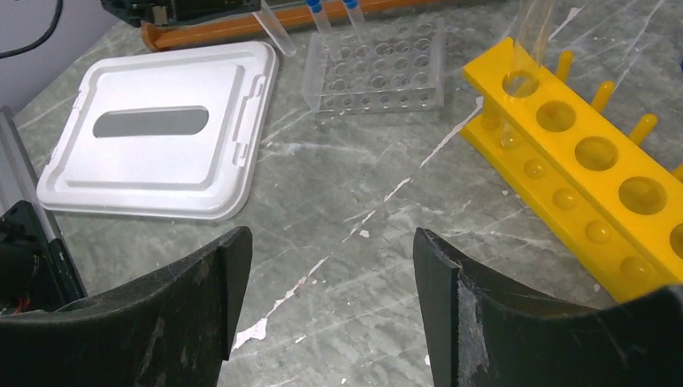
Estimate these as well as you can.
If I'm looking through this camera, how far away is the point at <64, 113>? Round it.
21 in.
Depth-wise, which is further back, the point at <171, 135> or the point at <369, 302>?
The point at <171, 135>.
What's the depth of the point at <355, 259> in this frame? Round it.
13 in.
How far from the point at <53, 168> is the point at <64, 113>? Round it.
4 in.
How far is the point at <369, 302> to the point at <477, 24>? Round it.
11 in.
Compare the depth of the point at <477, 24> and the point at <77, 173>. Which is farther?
The point at <77, 173>.
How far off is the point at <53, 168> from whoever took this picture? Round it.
18 in.
